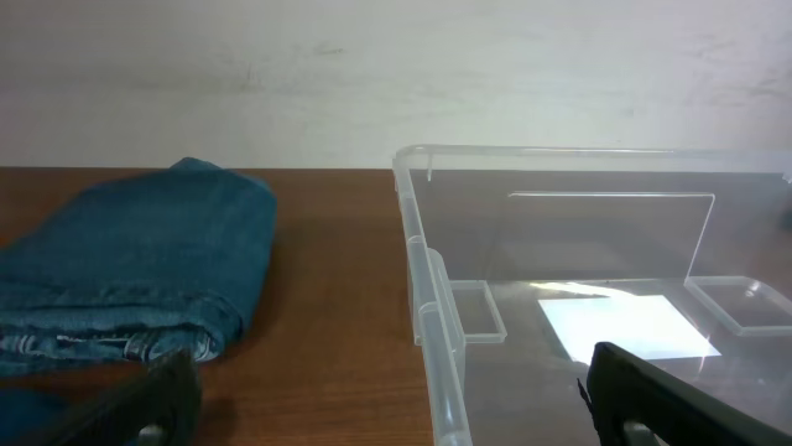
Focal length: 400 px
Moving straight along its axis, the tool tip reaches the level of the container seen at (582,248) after 26.7 centimeters.
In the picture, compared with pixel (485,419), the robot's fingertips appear higher.
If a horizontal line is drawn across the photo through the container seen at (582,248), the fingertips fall below it.
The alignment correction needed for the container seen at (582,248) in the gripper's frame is 17.9 centimeters right and 11.9 centimeters down.
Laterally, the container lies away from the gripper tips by 17.9 centimeters right.
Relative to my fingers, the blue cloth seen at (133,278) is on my left.
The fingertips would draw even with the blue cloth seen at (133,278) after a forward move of 18.7 centimeters.
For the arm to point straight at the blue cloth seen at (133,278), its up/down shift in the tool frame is 10.1 centimeters down.
